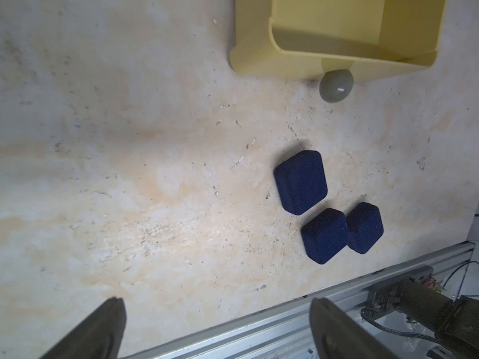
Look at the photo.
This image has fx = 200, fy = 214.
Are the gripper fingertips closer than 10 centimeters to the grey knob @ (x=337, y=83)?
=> No
